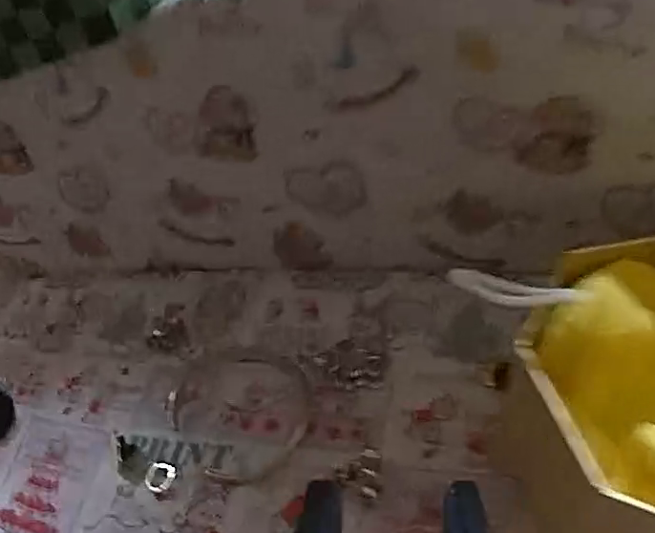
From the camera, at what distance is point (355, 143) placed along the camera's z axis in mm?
228

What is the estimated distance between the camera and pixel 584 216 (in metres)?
0.222

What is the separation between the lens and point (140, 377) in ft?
0.859

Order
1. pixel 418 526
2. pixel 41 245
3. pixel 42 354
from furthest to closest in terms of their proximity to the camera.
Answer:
pixel 41 245 → pixel 42 354 → pixel 418 526

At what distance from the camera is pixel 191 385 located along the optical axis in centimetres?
25.0

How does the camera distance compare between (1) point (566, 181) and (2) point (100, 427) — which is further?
(2) point (100, 427)

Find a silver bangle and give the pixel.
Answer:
[243, 411]

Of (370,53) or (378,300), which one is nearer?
(370,53)

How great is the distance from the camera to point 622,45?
163mm

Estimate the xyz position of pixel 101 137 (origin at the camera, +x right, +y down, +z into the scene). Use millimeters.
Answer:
(-106, -62, 255)

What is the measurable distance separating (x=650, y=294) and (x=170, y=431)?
196 millimetres

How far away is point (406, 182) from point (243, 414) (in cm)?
11.4

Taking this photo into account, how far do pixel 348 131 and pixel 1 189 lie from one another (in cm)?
20.5

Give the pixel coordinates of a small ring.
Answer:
[159, 478]

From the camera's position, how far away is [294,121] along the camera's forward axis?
0.745ft

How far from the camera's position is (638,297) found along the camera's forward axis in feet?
0.593

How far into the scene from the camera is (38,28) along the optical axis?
0.631 ft

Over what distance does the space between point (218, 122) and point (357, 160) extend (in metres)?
0.060

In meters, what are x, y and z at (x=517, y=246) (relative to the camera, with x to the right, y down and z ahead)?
(0.081, -0.010, 0.242)
